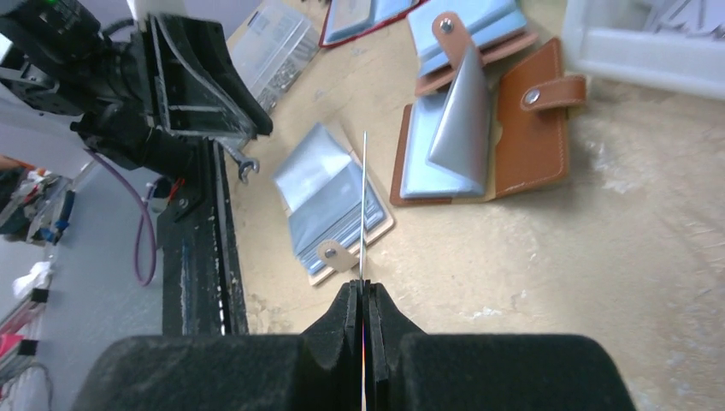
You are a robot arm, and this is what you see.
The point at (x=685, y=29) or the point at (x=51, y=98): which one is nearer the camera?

The point at (x=685, y=29) is in front.

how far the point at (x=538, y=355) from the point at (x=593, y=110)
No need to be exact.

That's roughly 0.29 m.

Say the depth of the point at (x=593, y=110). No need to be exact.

Around 0.27 m.

